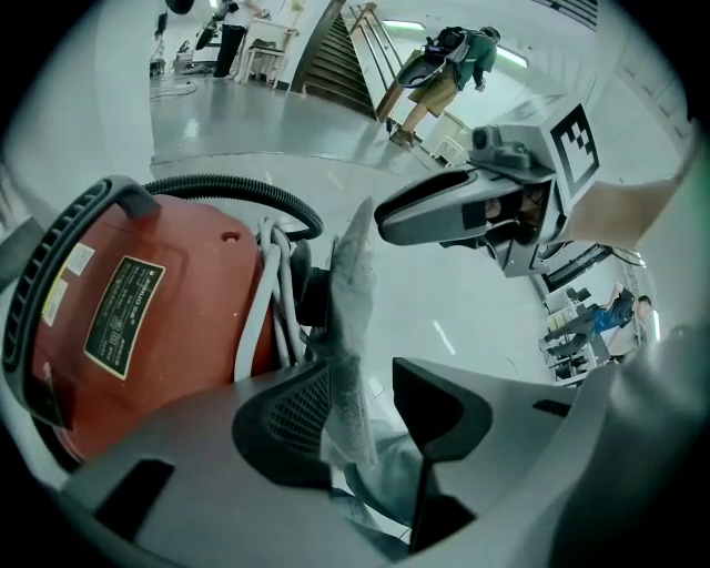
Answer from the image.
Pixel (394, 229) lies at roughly 12 centimeters from the camera.
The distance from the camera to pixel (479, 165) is 11 centimeters.
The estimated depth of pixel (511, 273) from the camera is 13 centimeters.
